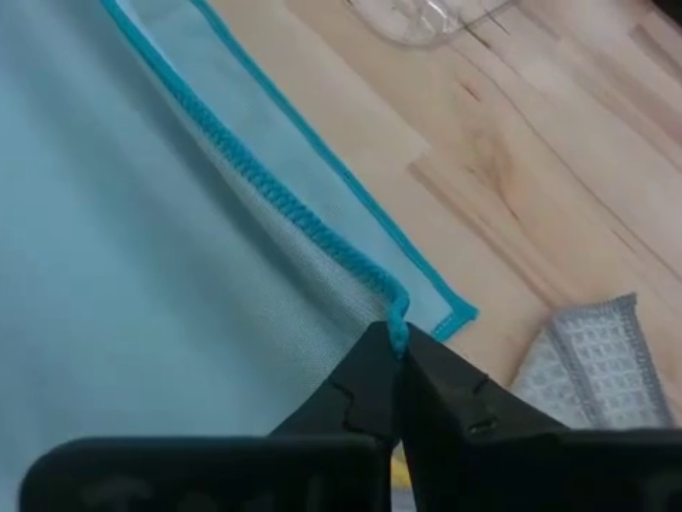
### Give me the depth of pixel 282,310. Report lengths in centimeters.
The depth is 17.1 centimeters.

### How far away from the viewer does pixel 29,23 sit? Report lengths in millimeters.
195 millimeters or so.

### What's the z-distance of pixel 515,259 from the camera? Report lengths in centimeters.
21.0 centimeters, roughly.

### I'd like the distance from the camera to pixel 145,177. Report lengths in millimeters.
Somewhere near 181 millimeters.

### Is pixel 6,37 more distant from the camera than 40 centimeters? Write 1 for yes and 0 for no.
0

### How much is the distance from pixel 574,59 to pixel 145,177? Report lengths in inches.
Just about 9.8 inches.

